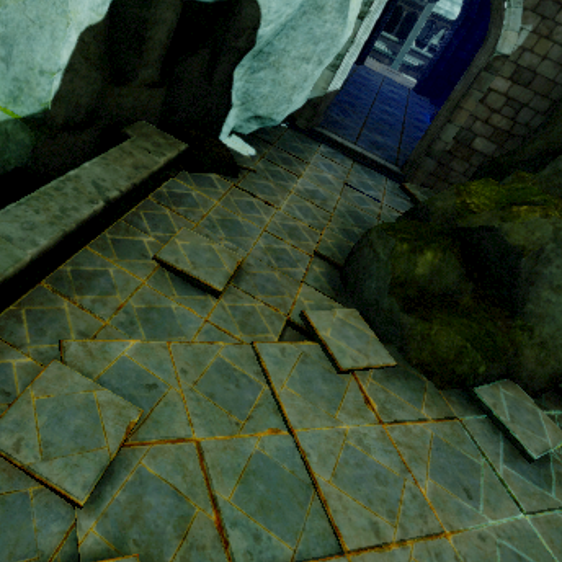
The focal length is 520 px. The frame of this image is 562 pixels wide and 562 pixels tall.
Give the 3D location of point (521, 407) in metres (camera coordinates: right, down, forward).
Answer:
(3.18, 1.65, 7.94)

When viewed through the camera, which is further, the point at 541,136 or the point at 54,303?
the point at 541,136

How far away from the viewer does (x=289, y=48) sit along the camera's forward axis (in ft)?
32.4

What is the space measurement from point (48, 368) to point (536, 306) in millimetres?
6857

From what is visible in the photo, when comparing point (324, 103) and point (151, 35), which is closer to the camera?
point (151, 35)

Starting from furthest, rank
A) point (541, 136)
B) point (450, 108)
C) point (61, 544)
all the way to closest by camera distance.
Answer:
point (450, 108), point (541, 136), point (61, 544)

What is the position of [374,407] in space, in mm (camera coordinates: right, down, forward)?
(1062, 1479, 6750)

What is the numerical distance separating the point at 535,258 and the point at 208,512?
5937 mm

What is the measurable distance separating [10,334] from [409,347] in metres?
5.28

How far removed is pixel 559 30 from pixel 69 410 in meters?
12.0

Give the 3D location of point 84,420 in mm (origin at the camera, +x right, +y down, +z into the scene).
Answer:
(-1826, 1270, 4740)

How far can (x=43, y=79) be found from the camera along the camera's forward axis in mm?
6443

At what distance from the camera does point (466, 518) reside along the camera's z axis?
20.3ft

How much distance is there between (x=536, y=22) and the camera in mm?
11389

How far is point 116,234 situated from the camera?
703cm

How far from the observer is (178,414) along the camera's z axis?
537cm

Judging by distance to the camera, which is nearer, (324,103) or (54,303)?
(54,303)

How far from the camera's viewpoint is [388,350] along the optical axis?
306 inches

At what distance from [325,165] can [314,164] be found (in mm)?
358

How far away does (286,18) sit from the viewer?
9.31m

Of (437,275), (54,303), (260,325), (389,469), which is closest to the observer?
(54,303)

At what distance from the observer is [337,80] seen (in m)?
12.8

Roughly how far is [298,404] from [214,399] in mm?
1009
